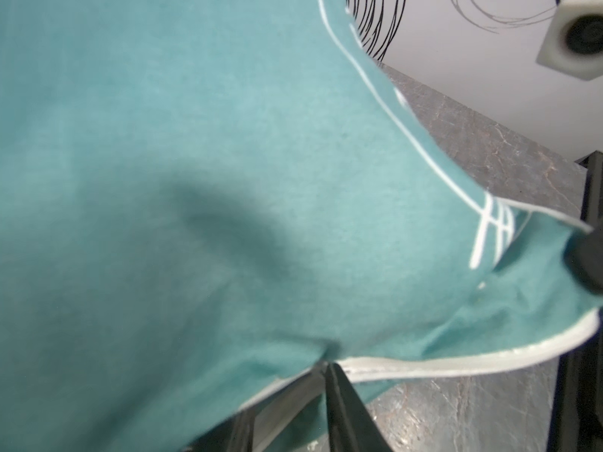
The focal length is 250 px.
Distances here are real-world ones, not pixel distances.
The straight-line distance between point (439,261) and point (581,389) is 22 centimetres.
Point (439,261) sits 7 centimetres from the camera.
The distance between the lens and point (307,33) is 7 centimetres.
